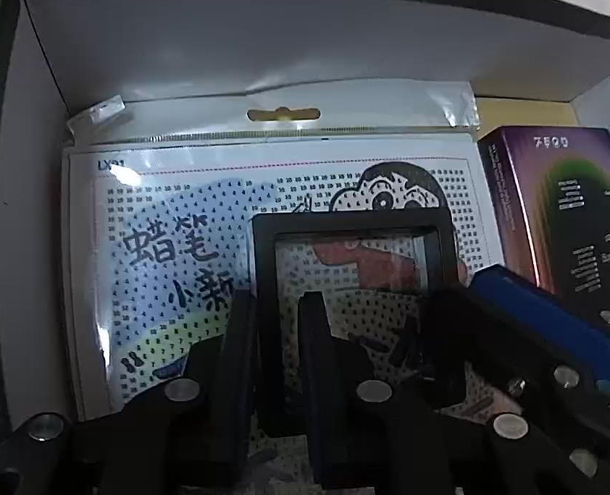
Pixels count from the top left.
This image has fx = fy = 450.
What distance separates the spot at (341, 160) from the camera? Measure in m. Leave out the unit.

0.162

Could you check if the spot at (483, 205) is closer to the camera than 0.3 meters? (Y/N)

Y.

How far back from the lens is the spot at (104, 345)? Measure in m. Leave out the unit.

0.131

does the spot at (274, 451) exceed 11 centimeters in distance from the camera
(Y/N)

Y.

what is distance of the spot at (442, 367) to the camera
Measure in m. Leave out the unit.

0.143

